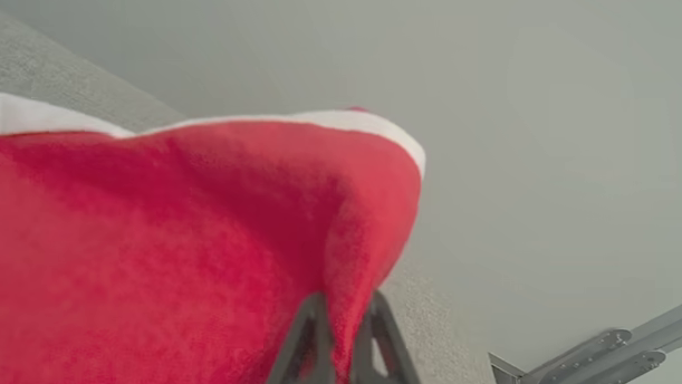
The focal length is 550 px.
Depth check: is the point at column 512, row 88 in front of the point at column 644, row 380 from the camera's point of view?

Yes.

Is it the point at column 603, row 237 or the point at column 535, row 40 that's farther from the camera?

The point at column 603, row 237.

What's the distance to the point at column 449, row 324 from the camera position (centimetres)?

About 30.4 centimeters.

Of the point at column 489, row 145 and the point at column 577, row 21, which sits deeper in the scene?

The point at column 489, row 145.

